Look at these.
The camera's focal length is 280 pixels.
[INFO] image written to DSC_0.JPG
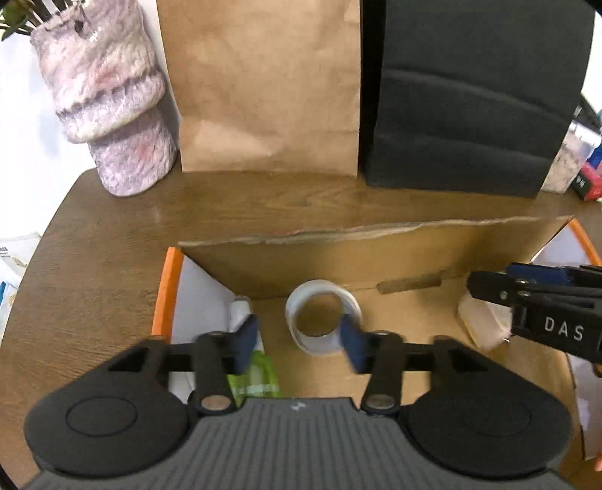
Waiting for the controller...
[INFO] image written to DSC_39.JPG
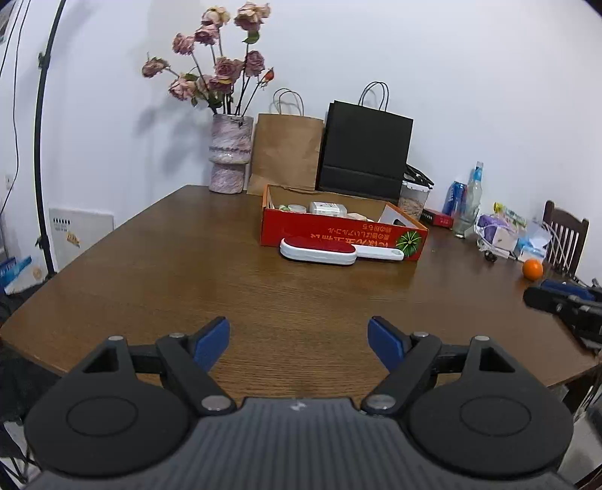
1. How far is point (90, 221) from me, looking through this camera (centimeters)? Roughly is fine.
94 centimeters
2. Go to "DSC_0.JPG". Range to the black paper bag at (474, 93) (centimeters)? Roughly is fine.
19 centimeters
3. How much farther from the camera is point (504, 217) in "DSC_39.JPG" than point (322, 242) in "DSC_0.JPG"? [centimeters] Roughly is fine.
73 centimeters
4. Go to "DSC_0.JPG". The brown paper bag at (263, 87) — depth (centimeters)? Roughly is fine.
24 centimeters
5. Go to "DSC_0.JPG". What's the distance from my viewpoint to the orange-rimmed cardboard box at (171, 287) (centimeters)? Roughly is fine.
14 centimeters
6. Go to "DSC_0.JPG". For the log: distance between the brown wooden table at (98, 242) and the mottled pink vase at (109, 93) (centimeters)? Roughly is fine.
16 centimeters
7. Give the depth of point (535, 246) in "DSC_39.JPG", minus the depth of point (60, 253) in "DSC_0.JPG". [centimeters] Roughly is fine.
45 centimeters
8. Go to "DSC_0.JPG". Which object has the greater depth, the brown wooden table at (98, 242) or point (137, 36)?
the brown wooden table at (98, 242)
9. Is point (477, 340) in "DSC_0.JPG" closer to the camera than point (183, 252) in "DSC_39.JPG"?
yes
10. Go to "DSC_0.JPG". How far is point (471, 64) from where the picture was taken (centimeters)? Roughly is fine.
17 centimeters
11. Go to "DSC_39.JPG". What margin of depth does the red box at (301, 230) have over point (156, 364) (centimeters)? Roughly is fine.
41 centimeters
